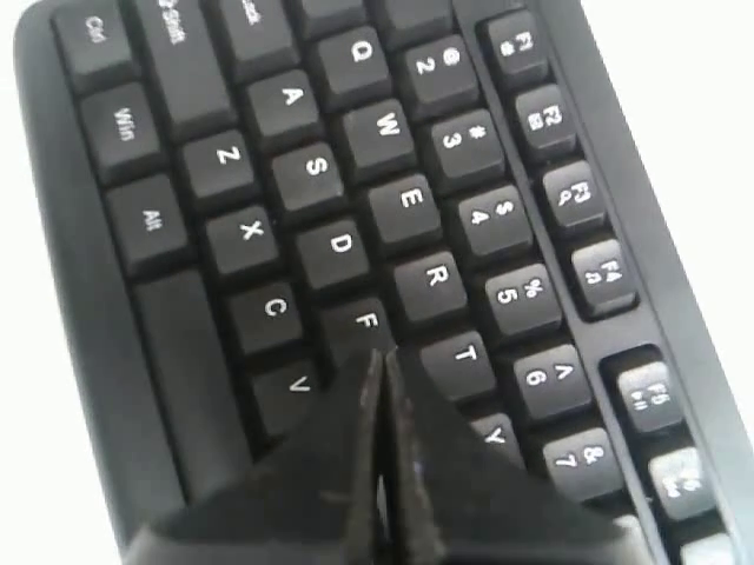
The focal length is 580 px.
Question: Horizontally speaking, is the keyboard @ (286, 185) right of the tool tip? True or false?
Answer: False.

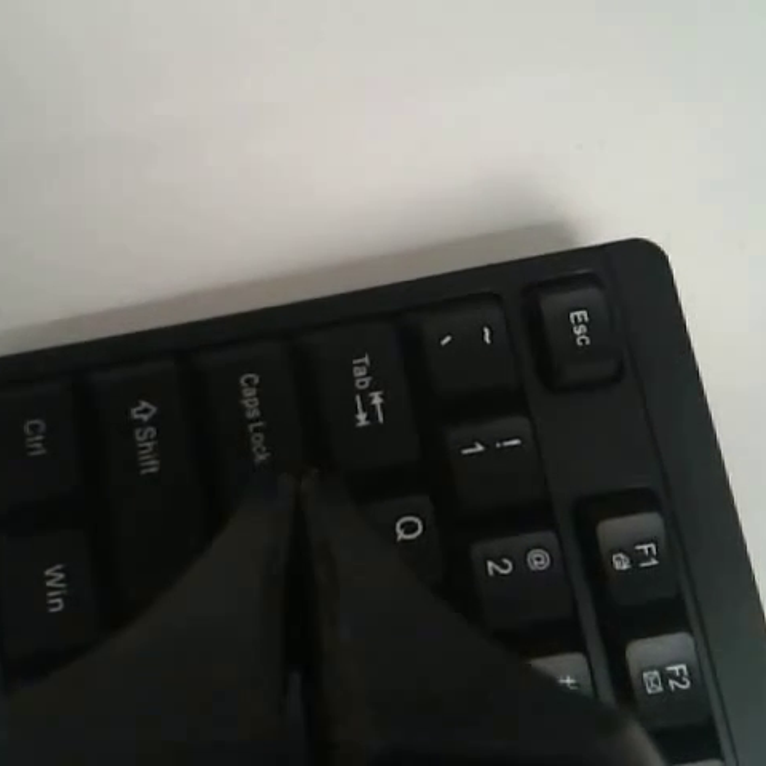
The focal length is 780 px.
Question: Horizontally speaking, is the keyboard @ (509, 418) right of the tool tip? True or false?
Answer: True.

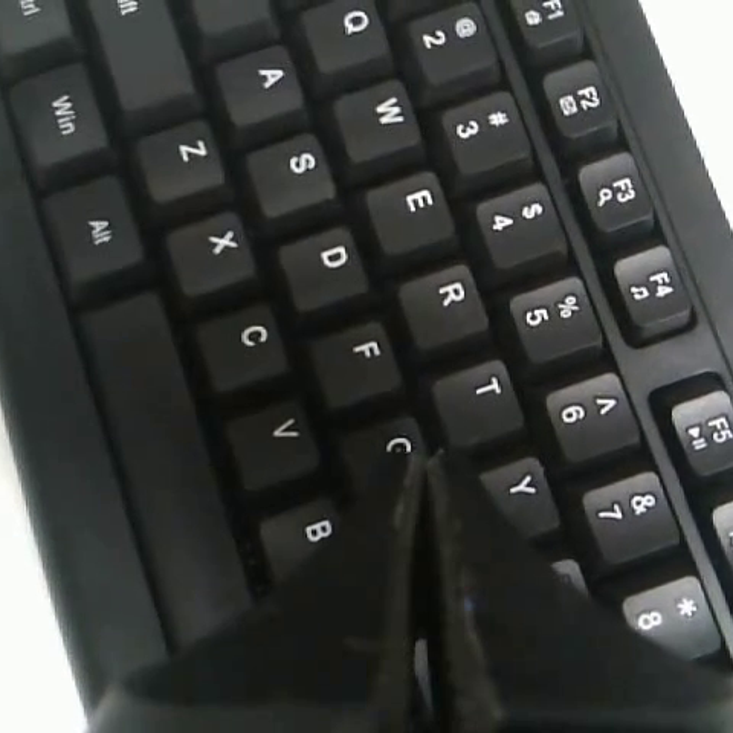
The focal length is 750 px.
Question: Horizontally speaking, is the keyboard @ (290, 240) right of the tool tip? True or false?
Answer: False.

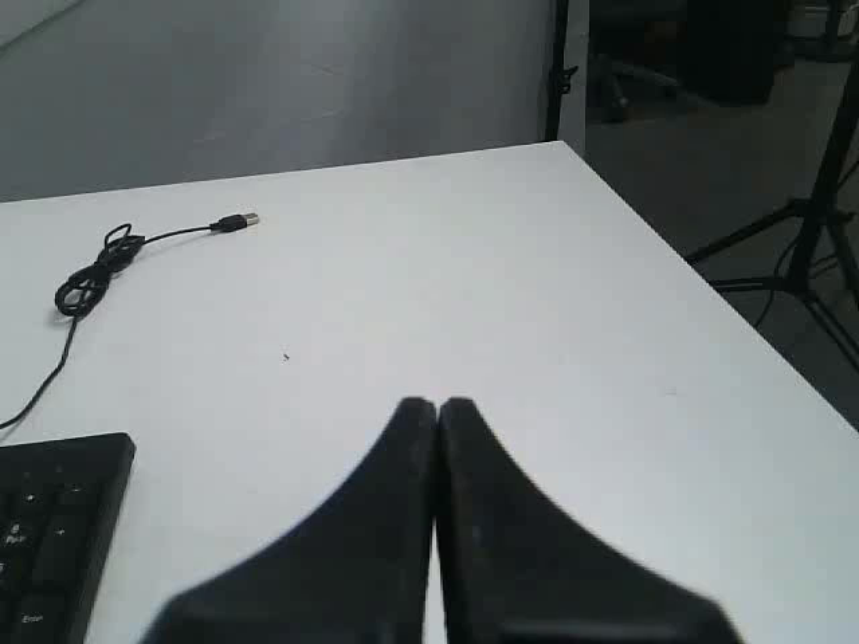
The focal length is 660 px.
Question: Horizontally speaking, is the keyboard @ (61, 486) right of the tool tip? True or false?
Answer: False.

